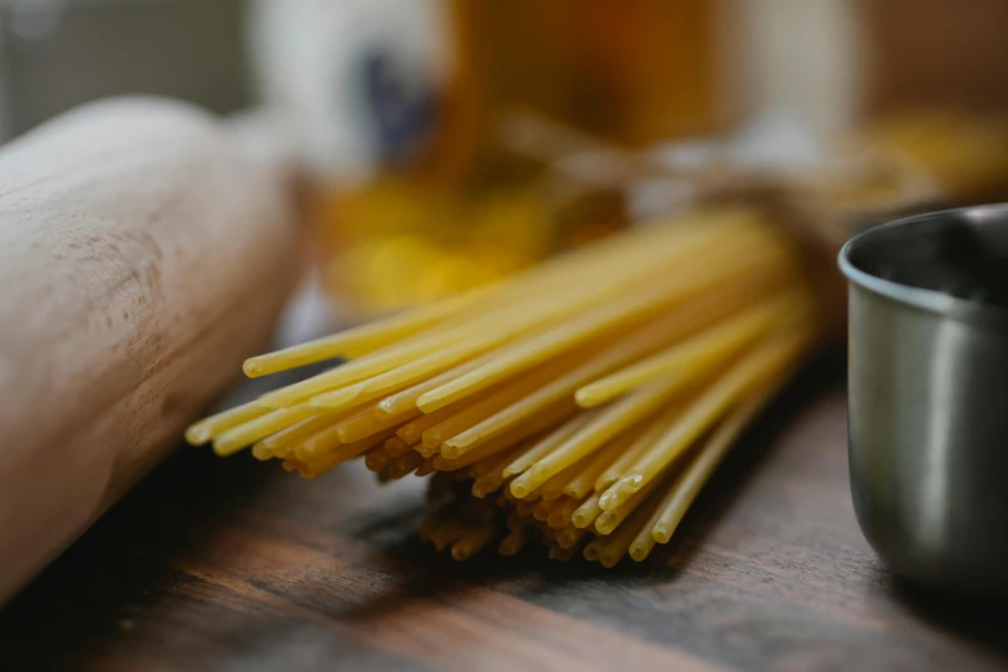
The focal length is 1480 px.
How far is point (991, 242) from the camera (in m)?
0.22
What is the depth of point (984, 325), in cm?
17.5
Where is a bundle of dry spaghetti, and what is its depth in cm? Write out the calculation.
Position in the image: (558, 389)
Opposite edges: (192, 440), (820, 322)
Span in the image = sqrt((820 - 192)^2 + (440 - 322)^2) = 639 px
Real span: about 9.5 cm
Distance = focal length * real span / span in the image = 1480 * 9.5 / 639 = 22.0 cm
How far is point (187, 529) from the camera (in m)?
0.23
